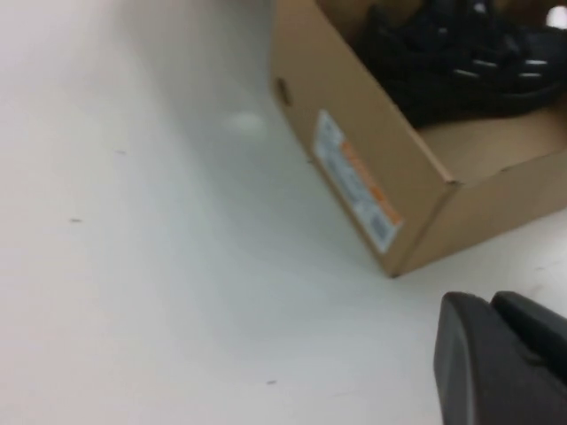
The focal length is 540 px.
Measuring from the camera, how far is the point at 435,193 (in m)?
0.320

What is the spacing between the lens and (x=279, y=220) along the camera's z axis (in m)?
0.432

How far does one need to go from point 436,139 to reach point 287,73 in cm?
14.9

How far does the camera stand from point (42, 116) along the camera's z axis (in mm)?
461

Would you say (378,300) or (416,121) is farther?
(416,121)

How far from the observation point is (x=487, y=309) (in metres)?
0.102

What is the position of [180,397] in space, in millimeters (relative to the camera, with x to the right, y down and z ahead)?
(-65, 113, 352)

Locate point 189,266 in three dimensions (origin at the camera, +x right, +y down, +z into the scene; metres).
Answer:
(-0.068, 0.031, 0.402)

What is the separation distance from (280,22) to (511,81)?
20.5 cm

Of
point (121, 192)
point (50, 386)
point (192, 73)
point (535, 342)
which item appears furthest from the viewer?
point (192, 73)

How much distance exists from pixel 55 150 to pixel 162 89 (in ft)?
0.363

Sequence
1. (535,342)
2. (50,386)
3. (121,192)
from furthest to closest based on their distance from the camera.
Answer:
1. (121,192)
2. (50,386)
3. (535,342)

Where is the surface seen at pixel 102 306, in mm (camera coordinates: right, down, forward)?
(-125, 58, 378)

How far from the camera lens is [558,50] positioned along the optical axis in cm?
46.9

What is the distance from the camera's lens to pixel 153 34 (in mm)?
532

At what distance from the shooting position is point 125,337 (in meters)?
0.369

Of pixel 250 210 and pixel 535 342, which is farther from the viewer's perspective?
pixel 250 210

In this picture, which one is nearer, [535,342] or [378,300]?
[535,342]

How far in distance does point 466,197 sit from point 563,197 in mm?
155

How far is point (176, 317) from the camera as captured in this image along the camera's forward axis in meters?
0.380

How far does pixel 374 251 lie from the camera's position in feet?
1.376

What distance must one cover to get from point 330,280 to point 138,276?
0.465ft

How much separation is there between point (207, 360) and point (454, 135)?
0.993 ft
